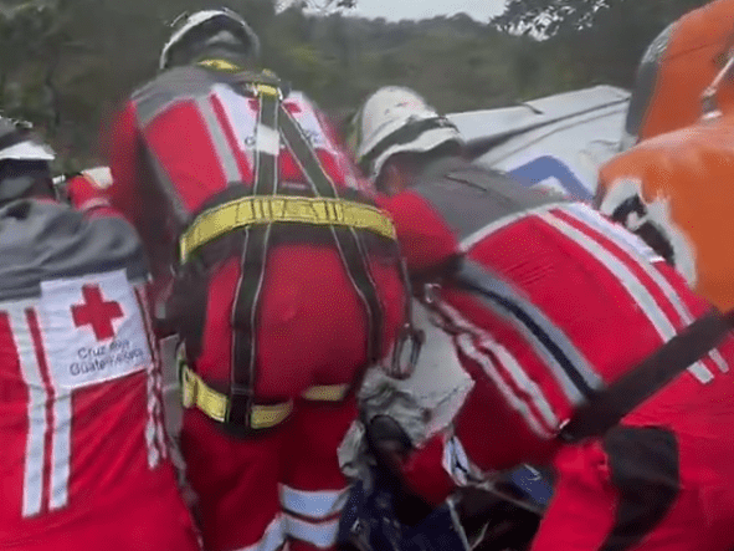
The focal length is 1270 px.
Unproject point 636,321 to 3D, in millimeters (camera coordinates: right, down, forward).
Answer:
(482, 82, 2331)

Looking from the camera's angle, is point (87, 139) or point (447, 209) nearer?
point (447, 209)

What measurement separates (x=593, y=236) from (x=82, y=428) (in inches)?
40.6

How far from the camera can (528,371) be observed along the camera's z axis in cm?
252

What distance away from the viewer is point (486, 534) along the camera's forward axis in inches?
120

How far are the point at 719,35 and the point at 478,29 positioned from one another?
459 millimetres

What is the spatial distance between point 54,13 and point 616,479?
2.20 metres

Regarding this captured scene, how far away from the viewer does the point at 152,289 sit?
8.95 ft

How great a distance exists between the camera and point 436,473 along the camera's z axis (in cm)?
283

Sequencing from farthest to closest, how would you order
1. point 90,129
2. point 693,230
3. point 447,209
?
point 90,129, point 447,209, point 693,230

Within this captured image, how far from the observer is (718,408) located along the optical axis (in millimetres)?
2269

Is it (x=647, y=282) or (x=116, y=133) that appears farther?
(x=116, y=133)

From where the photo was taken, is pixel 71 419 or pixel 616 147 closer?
pixel 71 419

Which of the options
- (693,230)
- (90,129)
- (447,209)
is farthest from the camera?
(90,129)

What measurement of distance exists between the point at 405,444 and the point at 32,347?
0.89 m

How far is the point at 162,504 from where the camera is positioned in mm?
2451

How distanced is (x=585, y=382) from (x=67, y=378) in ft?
3.21

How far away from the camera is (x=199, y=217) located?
2.54 meters

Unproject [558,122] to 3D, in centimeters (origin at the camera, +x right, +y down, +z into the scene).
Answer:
(43, -34, 288)

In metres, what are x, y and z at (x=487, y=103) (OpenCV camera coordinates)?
(0.23, -0.33, 2.48)

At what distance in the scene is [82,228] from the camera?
252 centimetres

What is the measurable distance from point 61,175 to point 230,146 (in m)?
0.94

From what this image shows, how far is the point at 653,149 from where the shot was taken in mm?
2394
